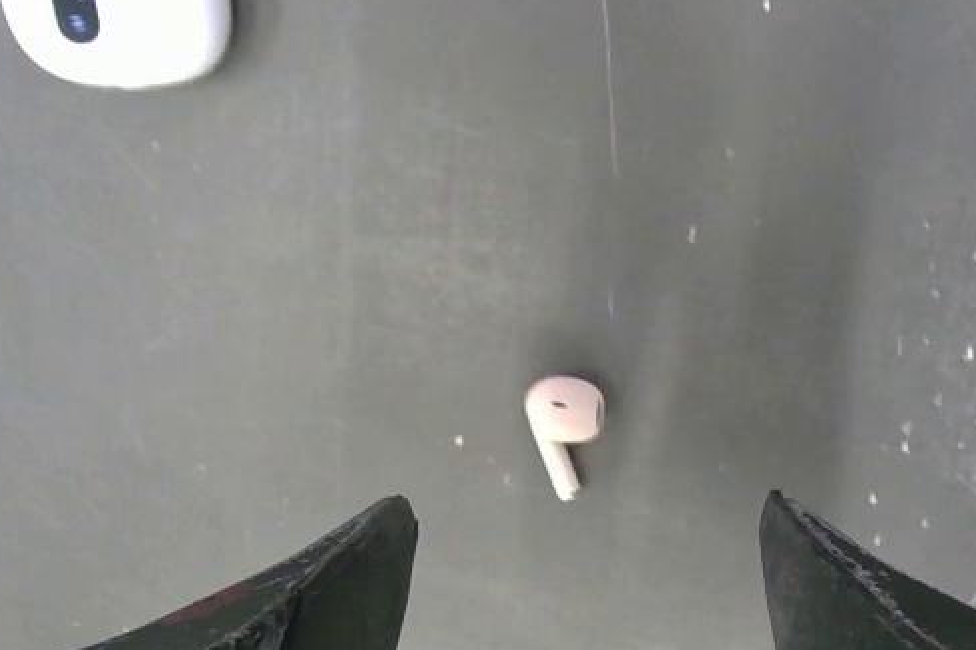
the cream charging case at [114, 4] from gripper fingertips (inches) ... 6
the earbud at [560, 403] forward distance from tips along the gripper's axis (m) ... 0.04
